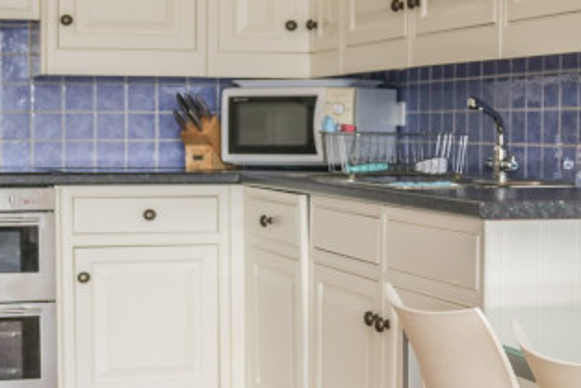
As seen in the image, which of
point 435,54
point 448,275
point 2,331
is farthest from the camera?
point 2,331

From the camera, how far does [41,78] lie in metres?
5.03

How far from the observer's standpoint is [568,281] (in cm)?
283

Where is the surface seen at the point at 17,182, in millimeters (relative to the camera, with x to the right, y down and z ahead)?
(-824, -34, 4387)

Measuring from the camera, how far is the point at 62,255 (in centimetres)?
442

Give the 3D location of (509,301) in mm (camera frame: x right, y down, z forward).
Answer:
(430, 212, 2781)

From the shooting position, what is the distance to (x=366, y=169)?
4222mm

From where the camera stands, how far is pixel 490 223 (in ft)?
8.99

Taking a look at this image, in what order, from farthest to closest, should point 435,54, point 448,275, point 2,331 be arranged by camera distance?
point 2,331 → point 435,54 → point 448,275

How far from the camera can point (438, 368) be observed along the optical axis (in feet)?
6.93

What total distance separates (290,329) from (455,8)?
42.8 inches

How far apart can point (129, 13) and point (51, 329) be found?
1058 millimetres

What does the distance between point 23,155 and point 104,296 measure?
2.70ft

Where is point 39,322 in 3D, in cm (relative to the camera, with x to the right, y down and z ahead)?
(-77, 39, 443)

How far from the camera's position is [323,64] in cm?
465

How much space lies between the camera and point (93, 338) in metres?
4.45

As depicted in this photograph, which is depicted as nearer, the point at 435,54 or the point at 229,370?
the point at 435,54

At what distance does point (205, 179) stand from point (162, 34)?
551mm

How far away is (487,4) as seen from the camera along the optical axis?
3.35 m

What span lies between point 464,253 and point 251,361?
1790 mm

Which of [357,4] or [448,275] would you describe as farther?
[357,4]

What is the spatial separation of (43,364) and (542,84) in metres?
1.77
